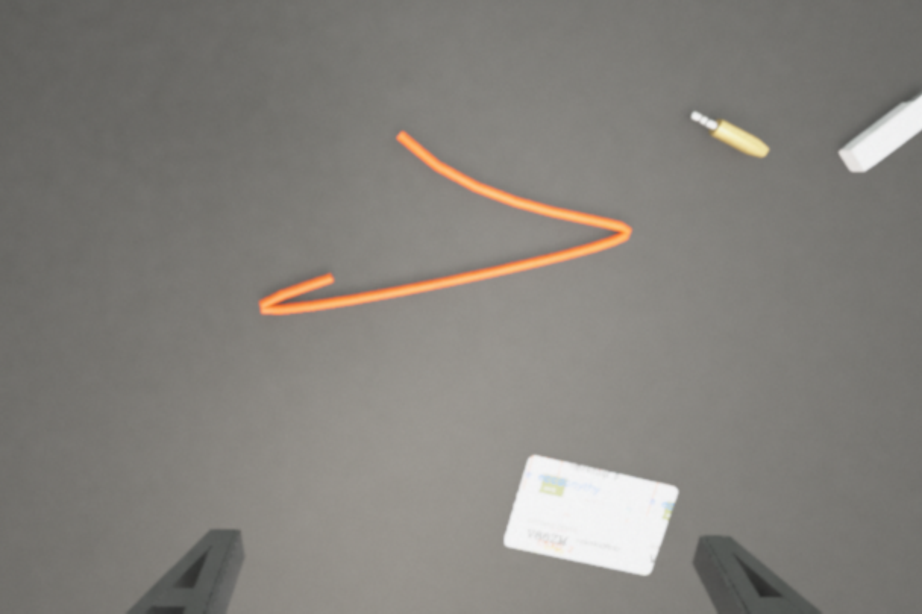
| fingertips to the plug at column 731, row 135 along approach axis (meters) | 0.190 |
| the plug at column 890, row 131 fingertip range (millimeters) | 301 |
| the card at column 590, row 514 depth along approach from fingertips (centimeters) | 14.4 |
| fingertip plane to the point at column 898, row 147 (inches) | 8.0 |
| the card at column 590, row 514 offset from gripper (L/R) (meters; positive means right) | +0.085 |
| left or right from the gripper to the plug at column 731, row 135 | right |
